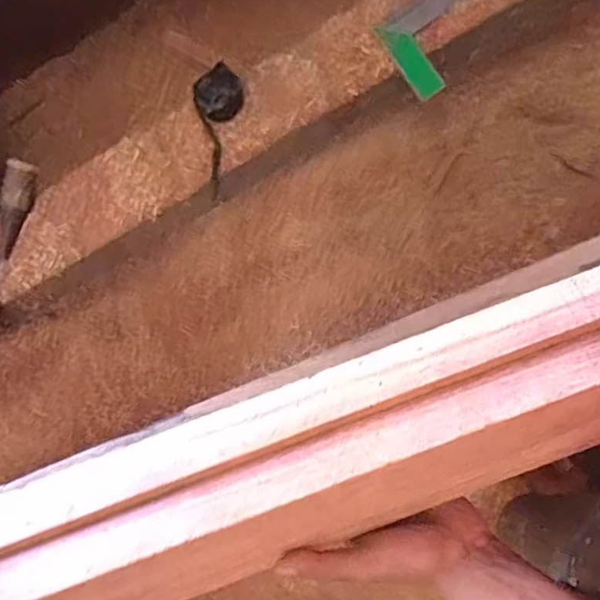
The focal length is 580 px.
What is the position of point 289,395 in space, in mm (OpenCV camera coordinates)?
(-4, 58, 346)

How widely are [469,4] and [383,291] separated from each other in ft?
1.430

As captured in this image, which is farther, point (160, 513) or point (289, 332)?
point (289, 332)

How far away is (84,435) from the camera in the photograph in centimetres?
111.3

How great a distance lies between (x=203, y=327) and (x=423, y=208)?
1.466 ft

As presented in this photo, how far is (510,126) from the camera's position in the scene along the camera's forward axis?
47.14 inches

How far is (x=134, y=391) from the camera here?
3.668 feet

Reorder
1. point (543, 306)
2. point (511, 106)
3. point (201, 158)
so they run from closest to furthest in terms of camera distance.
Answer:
point (543, 306) → point (201, 158) → point (511, 106)

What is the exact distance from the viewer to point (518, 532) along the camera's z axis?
75.5cm

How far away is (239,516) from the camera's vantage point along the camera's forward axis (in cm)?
32.7

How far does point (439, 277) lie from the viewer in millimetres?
1027

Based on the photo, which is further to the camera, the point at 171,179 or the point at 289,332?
the point at 289,332

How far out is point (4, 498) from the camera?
1.233 ft

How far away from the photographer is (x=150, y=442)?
0.362 metres

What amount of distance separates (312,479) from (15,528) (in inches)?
7.02

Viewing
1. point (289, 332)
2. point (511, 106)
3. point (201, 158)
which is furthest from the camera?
point (511, 106)

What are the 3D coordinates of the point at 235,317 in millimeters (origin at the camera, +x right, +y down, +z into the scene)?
(-102, 37, 1050)

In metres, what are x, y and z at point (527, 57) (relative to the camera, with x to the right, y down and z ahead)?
(0.487, -0.506, 1.237)

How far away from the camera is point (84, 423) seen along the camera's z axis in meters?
1.120

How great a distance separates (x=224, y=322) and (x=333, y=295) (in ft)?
0.694

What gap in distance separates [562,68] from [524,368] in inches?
45.14

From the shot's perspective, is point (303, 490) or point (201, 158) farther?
point (201, 158)

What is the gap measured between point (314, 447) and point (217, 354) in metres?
0.746
